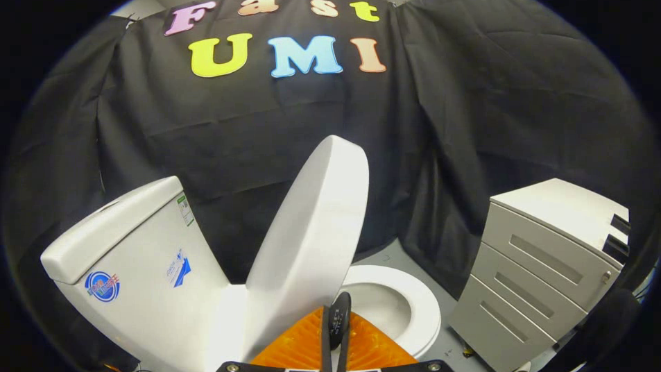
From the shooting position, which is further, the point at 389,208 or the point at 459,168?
the point at 389,208

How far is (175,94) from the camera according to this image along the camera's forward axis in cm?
77.0

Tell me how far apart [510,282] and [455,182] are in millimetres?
741

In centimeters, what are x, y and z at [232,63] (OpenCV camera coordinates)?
(-47.2, -69.3, 83.6)

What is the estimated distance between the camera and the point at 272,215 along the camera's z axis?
3.596ft

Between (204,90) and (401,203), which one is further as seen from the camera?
(401,203)

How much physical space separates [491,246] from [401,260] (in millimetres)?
886

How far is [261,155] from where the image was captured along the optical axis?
1.00 meters

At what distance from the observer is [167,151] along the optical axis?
0.83 metres

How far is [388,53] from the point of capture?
3.425 feet

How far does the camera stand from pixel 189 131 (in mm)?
854

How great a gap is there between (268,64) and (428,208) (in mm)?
1239

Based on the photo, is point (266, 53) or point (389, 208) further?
point (389, 208)

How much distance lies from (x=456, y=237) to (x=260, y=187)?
104.6cm

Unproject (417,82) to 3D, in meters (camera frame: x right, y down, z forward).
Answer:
(0.473, -0.681, 1.051)

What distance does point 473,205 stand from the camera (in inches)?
36.56

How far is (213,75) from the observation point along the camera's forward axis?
82.5cm
